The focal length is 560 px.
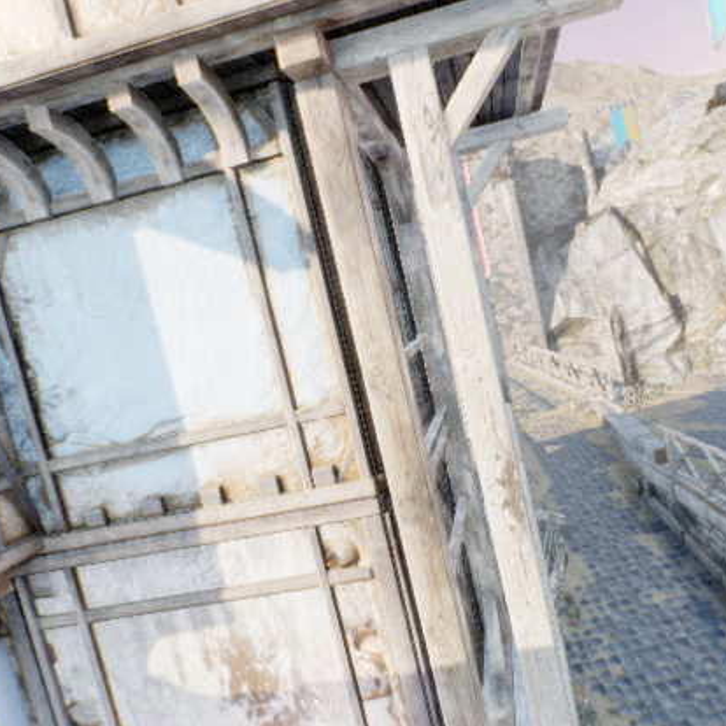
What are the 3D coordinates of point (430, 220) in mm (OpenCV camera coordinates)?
(435, -900, 3468)

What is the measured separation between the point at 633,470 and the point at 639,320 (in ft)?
77.2

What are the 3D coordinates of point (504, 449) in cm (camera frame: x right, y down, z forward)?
(92, 56, 356)

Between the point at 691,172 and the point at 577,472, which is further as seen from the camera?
the point at 691,172

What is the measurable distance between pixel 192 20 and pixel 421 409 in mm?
4003

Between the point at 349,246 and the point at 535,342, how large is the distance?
118ft

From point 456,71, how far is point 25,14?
2853 millimetres

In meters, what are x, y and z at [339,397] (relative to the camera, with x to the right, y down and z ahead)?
(-0.15, 0.23, 3.97)

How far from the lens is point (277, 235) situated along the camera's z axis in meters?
3.91

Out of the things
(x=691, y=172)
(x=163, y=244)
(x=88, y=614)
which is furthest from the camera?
(x=691, y=172)

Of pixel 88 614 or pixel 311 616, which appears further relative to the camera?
pixel 88 614

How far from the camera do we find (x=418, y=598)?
3.83 meters

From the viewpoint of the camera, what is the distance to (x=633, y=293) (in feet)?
115

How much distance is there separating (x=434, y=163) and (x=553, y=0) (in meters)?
1.15

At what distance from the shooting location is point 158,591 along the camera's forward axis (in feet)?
14.8

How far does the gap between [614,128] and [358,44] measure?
140 inches

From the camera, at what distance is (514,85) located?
4.89 metres

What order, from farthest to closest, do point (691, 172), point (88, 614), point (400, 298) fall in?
point (691, 172) > point (400, 298) > point (88, 614)

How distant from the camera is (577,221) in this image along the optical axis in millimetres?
39262

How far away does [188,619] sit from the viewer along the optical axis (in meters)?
4.50

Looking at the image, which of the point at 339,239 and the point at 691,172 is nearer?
the point at 339,239

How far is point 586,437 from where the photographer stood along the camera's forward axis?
17889 millimetres

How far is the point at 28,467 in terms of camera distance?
15.0 feet
